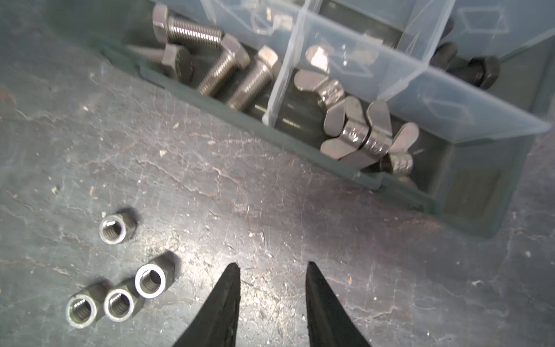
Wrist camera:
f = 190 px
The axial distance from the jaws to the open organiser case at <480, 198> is 3.7 cm.
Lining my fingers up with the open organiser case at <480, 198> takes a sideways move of 13.1 cm to the right.
